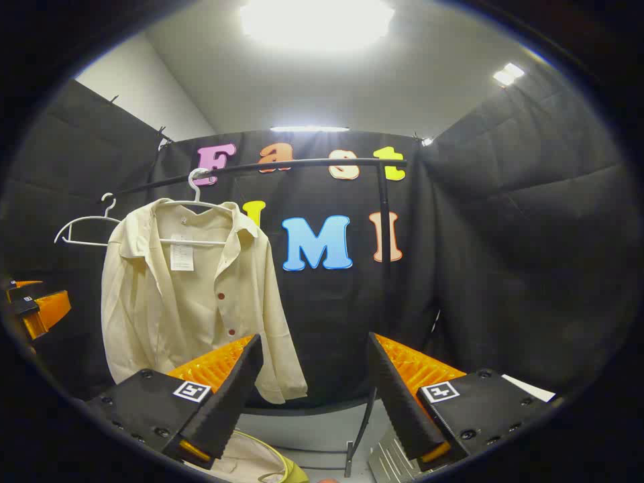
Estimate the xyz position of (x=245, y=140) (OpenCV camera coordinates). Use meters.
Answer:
(-0.490, -0.743, 1.175)

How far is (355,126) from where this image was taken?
2.708 m

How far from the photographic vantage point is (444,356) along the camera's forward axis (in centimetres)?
82.3

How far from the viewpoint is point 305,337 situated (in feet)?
3.132

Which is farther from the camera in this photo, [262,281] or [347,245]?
[347,245]

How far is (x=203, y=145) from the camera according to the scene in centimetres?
113.6

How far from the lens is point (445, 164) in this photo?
96.4 centimetres

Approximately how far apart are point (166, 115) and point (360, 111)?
8.190 feet

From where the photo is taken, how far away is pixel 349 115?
8.127 ft

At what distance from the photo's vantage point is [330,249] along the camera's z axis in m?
1.043

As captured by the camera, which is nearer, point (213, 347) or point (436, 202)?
point (213, 347)

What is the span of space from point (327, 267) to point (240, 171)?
0.714m

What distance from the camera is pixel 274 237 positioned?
1046 millimetres

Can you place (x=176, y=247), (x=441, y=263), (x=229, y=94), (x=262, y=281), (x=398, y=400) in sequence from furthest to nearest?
1. (x=229, y=94)
2. (x=441, y=263)
3. (x=262, y=281)
4. (x=176, y=247)
5. (x=398, y=400)

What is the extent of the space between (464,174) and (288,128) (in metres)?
1.121

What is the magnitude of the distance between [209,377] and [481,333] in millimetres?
1026

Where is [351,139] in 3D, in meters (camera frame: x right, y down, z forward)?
(0.195, -0.744, 1.229)

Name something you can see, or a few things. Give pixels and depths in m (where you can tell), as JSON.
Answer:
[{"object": "hamper", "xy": [251, 463]}, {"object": "shirt", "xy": [188, 295], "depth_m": 0.424}]
